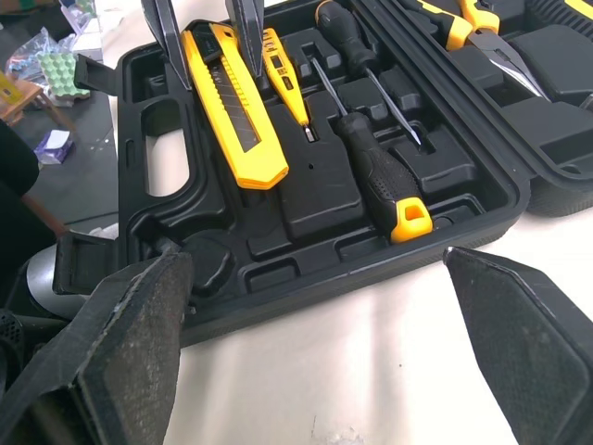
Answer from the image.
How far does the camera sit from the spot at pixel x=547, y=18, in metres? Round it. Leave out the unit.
0.22

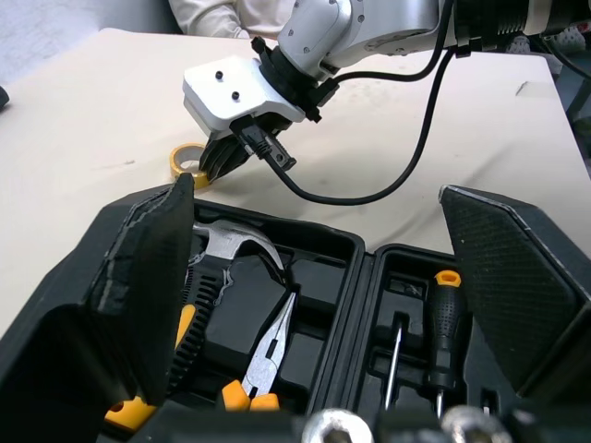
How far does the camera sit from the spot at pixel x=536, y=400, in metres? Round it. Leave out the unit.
0.07

